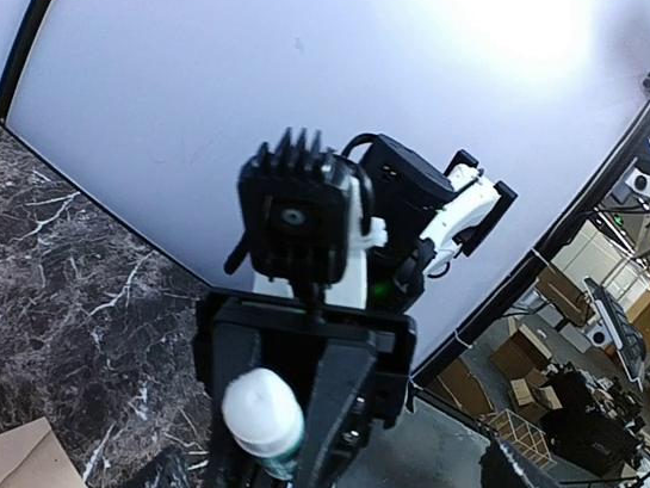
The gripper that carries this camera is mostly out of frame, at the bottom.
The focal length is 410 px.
Which one's closer to the fingers, the white cap seen at (261, 411) or the envelope?
The white cap.
